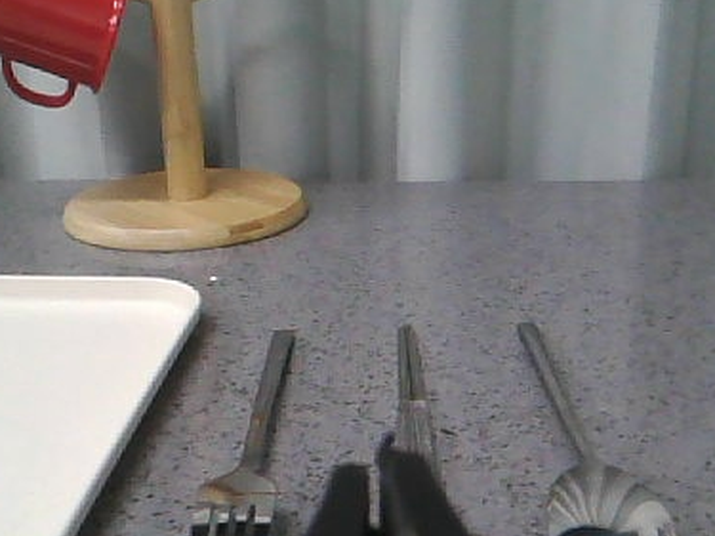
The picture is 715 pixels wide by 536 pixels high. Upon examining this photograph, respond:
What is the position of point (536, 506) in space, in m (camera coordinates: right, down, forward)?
(0.057, 0.076, 0.298)

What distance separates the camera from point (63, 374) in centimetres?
38.4

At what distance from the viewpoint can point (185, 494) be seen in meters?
0.305

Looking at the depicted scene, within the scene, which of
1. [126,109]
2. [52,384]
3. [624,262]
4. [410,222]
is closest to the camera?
[52,384]

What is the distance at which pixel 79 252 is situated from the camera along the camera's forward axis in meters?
0.529

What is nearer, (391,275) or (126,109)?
(391,275)

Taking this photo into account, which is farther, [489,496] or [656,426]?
[656,426]

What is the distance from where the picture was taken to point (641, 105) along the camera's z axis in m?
0.647

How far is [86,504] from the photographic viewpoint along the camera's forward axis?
0.282 meters

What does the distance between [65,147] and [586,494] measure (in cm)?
51.3

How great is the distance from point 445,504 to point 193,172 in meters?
0.502

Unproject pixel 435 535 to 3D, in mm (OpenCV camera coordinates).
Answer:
(8, 26, 92)

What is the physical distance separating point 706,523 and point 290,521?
5.03 inches

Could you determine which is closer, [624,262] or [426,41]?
[624,262]

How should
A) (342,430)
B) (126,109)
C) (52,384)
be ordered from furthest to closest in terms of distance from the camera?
(126,109) > (52,384) > (342,430)

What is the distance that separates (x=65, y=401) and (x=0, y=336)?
7.6 cm

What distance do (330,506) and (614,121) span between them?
598 mm

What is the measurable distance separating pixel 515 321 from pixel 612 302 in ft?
0.180

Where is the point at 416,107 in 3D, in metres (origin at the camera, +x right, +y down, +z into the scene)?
(0.041, -0.111, 0.650)

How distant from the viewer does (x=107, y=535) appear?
0.286 metres

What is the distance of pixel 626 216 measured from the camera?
583mm

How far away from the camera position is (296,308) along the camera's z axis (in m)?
0.452

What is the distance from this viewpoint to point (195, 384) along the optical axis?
0.378m
